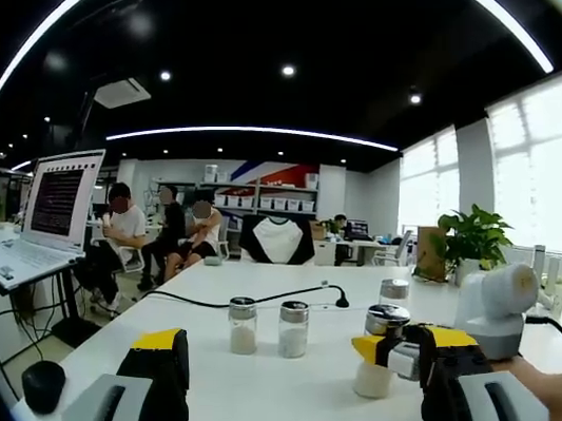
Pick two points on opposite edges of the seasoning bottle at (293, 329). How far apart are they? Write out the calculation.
Real size ≈ 4.4 cm
Opposite edges: (278, 328), (307, 330)
Size in the image = √((307 − 278)² + (330 − 328)²) = 29 px
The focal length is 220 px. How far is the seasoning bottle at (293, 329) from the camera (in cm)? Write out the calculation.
Distance = focal length × real size / size in the image = 220 × 4.4 / 29 = 33.4 cm
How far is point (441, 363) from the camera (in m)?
0.06
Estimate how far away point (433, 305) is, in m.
0.58
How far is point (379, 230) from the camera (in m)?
4.92
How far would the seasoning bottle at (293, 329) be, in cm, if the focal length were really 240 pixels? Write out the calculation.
Distance = focal length × real size / size in the image = 240 × 4.4 / 29 = 36.4 cm
